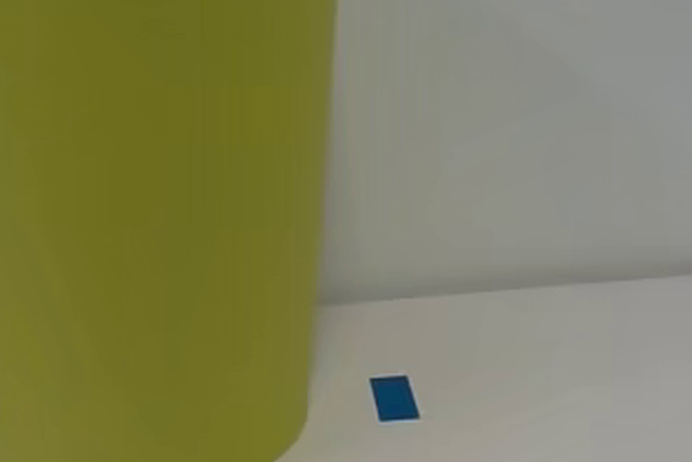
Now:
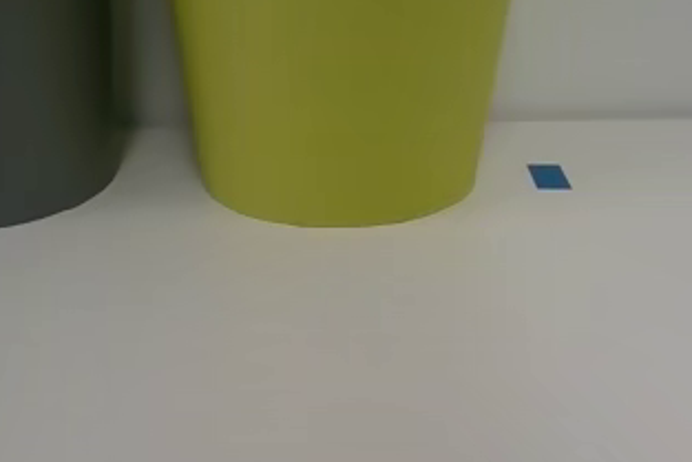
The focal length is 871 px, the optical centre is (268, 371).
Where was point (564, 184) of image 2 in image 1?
[411, 411]
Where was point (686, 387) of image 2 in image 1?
out of view
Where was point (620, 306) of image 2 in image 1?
out of view
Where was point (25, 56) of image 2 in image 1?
out of view
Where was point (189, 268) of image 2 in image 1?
out of view
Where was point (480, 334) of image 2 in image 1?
out of view
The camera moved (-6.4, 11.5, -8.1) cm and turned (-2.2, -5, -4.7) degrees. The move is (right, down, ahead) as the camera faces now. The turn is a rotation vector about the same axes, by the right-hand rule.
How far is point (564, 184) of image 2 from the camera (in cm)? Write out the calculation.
In image 1: (411, 411)
Lens distortion: small
Corrected for the turn = (411, 411) rotated by (2.2, 5, 4.7) degrees = (488, 393)
Disparity in y = 393 - 184 = 209 px
Pixels from centre = 393 - 371 = 22 px
Depth = (focal length * move down - pixels from centre * move ahead) / disparity = (871 * 11.5 - 22 * (-8.1)) / 209 = (10016.5 - (-178.2)) / 209 = 10194.7 / 209 = 48.8 cm
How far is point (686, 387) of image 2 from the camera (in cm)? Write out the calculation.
In image 1: out of view, so can't triangulate
Depth by eye ≈ 31.9 cm
